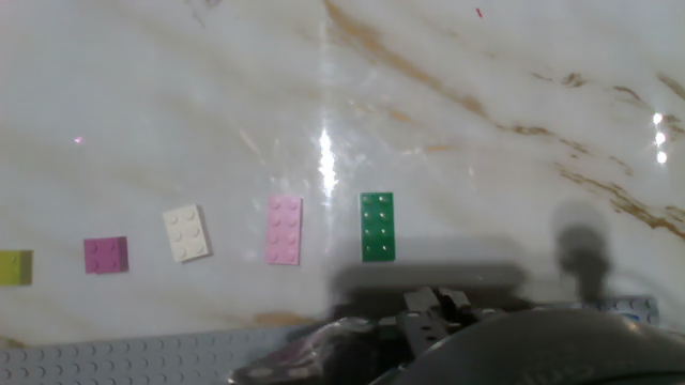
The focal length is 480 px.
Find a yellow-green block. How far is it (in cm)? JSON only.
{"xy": [16, 266], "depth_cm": 22.4}
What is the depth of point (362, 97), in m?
0.237
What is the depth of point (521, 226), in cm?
23.4
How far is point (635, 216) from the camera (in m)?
0.236
